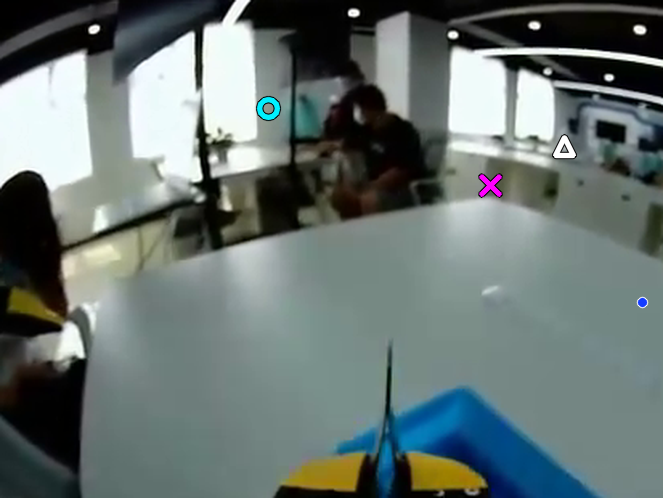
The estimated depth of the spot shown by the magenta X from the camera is 2.8 m.
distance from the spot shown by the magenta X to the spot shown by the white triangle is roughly 2.6 m
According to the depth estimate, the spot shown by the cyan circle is 3.8 m from the camera.
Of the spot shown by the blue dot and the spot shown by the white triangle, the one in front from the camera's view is the spot shown by the blue dot.
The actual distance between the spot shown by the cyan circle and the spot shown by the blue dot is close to 4.1 m.
